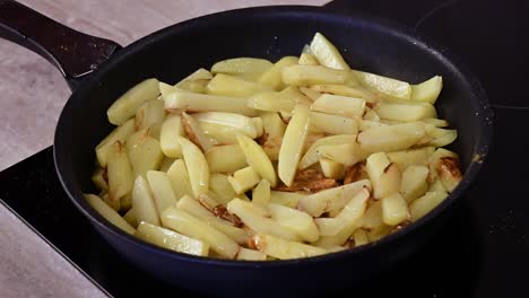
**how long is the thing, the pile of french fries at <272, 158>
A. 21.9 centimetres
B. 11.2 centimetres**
A.

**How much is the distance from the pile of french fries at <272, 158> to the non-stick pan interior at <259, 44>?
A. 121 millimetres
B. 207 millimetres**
A.

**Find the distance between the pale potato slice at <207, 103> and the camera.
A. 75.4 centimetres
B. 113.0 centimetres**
A.

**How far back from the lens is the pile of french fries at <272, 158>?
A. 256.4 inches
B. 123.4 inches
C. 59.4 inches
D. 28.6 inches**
D.

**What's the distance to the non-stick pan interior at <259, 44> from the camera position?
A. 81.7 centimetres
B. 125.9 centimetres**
A.

